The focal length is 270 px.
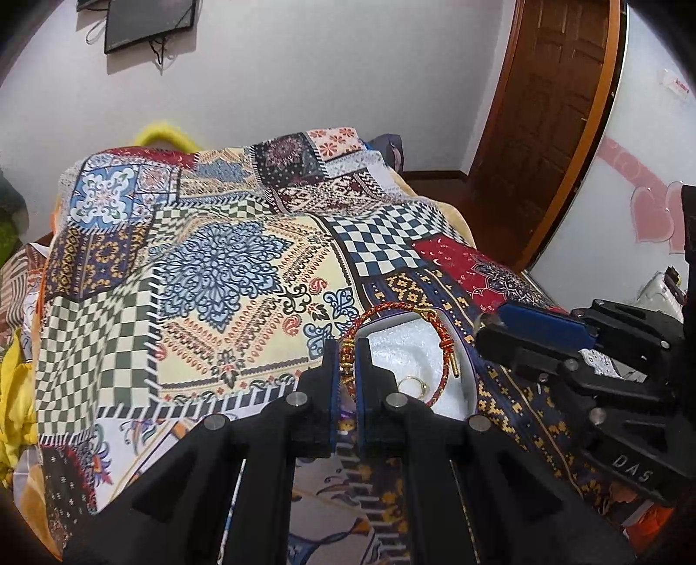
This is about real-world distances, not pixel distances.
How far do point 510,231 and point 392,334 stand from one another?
5.978ft

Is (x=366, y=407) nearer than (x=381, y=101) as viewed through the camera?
Yes

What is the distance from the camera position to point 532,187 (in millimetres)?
1387

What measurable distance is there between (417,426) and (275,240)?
0.714 feet

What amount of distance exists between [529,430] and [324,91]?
1426 millimetres

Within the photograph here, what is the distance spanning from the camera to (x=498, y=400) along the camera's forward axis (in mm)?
165

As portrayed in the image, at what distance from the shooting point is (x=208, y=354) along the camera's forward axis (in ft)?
0.56

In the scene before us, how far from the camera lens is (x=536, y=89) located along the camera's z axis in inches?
42.06

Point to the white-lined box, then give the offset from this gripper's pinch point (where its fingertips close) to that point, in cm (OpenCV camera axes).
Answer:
(405, 348), offset (3.9, 1.1, 4.4)

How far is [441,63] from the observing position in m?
1.16

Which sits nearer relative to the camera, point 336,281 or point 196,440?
point 196,440

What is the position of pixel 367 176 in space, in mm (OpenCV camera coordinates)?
(42, -227, 556)

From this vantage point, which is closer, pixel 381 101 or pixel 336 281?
pixel 336 281

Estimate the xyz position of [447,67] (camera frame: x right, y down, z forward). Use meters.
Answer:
(0.618, -1.332, 1.191)

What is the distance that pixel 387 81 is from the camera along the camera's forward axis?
115.6 cm

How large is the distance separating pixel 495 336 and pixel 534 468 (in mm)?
70

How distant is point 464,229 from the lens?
46.0 centimetres

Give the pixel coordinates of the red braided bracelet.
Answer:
(394, 310)

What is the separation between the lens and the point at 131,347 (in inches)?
5.80
